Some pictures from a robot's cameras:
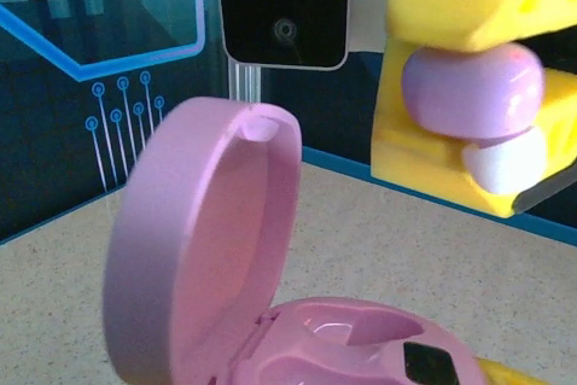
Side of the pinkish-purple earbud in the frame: right.
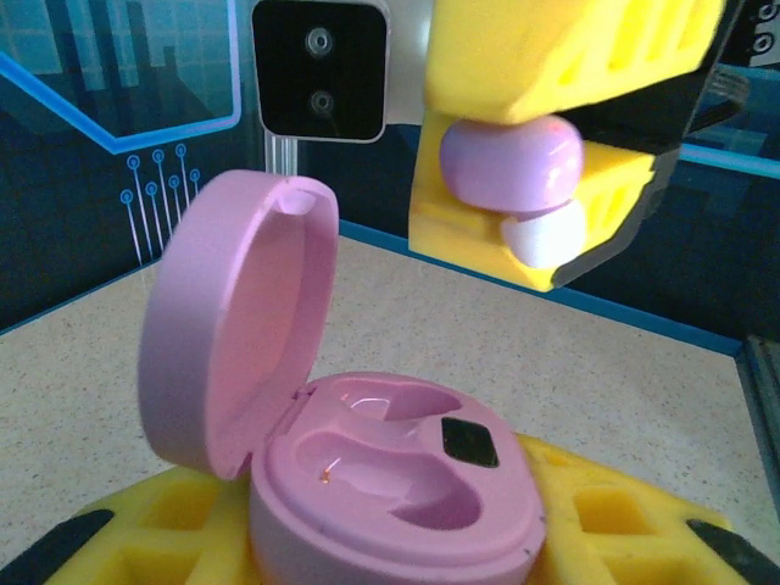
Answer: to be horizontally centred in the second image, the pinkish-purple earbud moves left.
